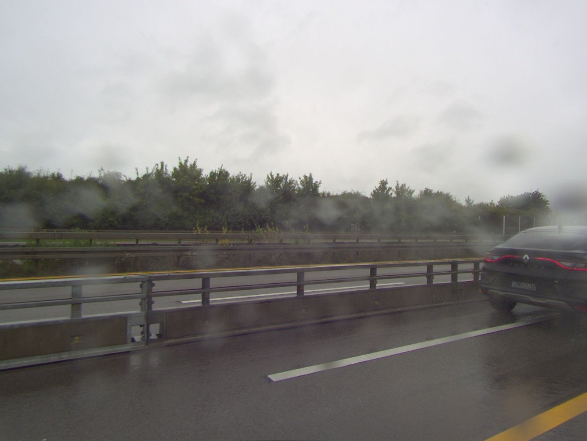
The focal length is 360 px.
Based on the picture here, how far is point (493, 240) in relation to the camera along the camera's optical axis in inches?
218

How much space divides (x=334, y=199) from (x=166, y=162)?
21014 mm

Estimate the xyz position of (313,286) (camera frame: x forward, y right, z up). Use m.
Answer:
(8.37, 0.46, -1.48)

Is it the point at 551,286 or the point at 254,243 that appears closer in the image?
the point at 551,286

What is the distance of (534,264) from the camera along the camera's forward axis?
5.16 metres

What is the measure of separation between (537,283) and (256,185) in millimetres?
40716

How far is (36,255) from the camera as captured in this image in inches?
391

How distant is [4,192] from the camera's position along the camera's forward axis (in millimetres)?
28420

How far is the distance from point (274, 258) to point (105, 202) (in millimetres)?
25476

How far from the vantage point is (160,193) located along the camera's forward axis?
37628 millimetres

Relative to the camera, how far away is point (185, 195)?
125 ft

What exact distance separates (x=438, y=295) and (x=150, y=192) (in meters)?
34.7

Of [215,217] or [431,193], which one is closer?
[215,217]

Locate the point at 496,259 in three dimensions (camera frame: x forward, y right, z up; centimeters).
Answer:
(543, 300, -55)

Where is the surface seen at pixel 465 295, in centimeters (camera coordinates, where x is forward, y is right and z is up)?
(561, 264, -110)

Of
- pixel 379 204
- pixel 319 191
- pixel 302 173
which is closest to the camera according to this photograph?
pixel 302 173

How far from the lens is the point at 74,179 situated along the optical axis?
33387mm

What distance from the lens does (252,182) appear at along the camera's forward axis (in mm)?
43656

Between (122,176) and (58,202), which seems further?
(122,176)

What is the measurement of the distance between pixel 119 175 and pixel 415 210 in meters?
41.1

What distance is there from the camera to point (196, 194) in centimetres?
3811

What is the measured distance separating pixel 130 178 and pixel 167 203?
4.43 metres

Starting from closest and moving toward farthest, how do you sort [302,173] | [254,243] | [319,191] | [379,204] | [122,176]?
1. [254,243]
2. [122,176]
3. [302,173]
4. [379,204]
5. [319,191]
